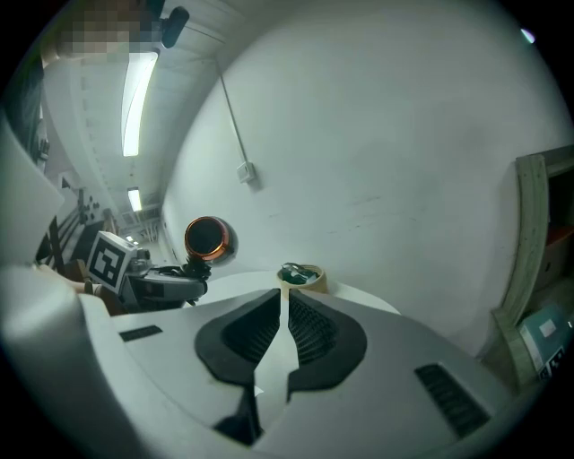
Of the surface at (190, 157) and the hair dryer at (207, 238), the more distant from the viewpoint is the surface at (190, 157).
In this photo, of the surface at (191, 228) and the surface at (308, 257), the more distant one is the surface at (308, 257).
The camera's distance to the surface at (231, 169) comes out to 30.0 in.
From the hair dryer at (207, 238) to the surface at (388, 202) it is 20.0 in.
